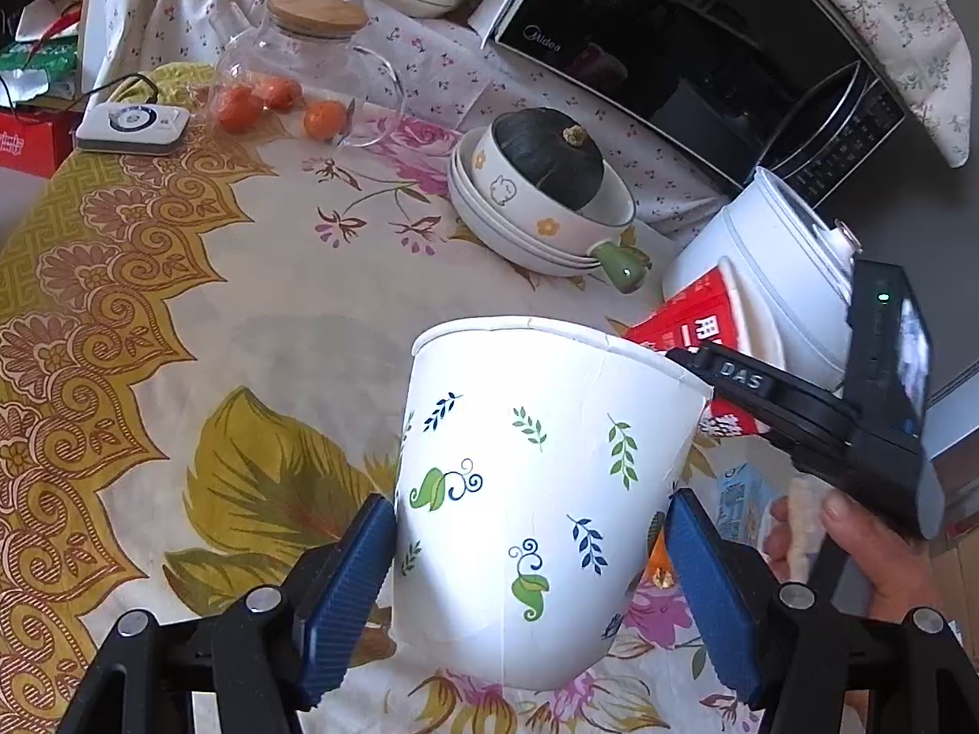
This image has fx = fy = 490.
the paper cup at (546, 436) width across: 6.2 centimetres.
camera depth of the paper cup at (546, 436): 10.2 centimetres.
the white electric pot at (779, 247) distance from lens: 37.9 centimetres.
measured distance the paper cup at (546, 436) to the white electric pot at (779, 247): 37.4 centimetres.
